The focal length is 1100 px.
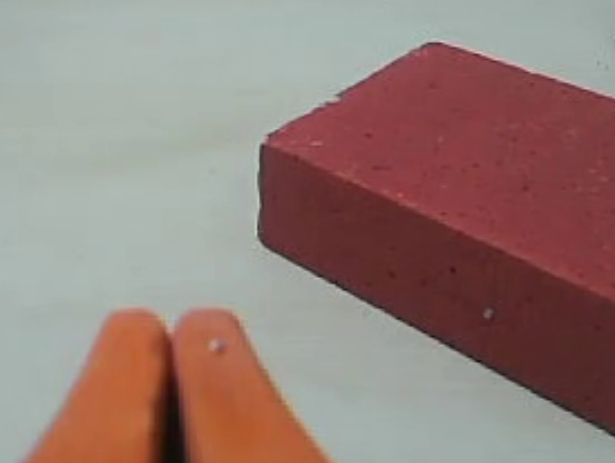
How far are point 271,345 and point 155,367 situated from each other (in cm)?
30.7

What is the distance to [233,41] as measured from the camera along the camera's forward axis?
23.74 inches

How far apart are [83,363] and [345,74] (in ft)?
0.803

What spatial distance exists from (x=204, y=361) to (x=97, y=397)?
0.012m

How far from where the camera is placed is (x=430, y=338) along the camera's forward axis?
0.416m

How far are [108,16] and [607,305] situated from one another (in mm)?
361

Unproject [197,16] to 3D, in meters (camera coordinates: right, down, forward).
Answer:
(-0.062, -0.124, 0.628)

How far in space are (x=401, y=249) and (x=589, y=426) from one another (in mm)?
83

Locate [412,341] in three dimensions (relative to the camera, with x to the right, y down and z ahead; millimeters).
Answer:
(37, 39, 414)

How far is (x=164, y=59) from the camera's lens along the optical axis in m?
0.582

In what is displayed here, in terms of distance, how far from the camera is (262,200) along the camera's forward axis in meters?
0.442

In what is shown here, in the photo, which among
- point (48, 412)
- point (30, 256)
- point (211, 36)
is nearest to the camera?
point (48, 412)

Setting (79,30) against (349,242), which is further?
(79,30)

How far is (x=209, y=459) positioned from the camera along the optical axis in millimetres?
88

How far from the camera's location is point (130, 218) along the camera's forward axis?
0.465 m

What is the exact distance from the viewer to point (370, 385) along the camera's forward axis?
394 millimetres

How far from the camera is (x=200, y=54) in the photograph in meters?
0.589

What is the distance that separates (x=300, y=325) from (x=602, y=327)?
0.105m

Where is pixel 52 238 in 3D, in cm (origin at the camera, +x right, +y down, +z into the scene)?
(-10.5, 0.4, 45.0)

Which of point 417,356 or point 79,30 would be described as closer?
point 417,356

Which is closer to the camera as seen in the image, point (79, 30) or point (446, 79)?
point (446, 79)

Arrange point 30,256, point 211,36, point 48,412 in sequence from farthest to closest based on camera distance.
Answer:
point 211,36
point 30,256
point 48,412

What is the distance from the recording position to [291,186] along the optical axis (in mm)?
429
